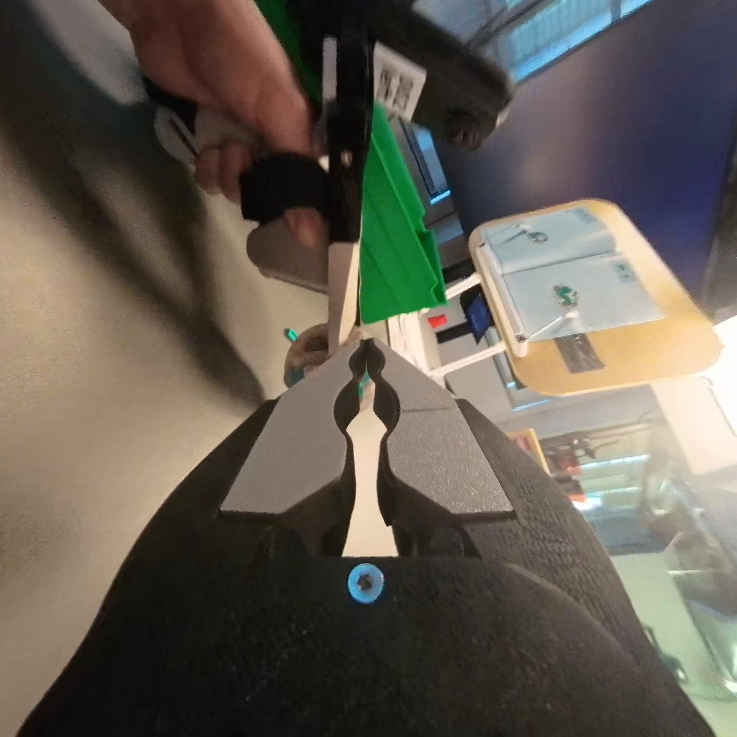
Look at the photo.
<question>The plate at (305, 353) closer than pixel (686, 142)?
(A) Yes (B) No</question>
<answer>A</answer>
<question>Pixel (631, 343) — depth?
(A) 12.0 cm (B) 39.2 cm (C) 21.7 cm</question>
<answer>B</answer>
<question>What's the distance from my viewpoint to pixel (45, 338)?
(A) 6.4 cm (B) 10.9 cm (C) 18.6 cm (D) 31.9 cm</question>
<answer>B</answer>
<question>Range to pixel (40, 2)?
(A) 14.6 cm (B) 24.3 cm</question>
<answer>A</answer>
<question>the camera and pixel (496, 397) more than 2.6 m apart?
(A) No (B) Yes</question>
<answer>B</answer>
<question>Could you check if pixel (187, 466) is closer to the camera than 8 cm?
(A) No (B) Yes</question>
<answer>A</answer>
